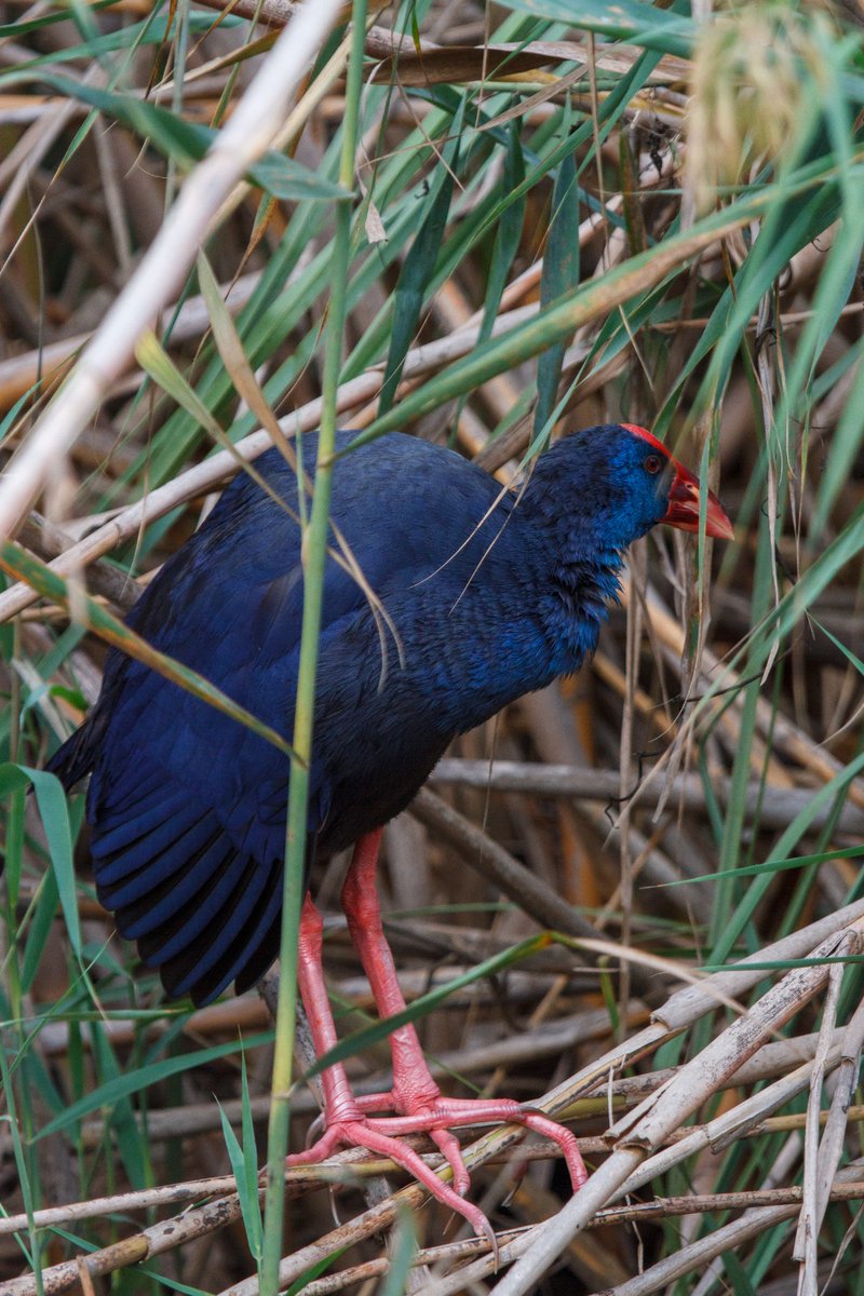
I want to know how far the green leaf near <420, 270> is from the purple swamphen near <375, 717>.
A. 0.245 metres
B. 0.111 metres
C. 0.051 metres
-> A
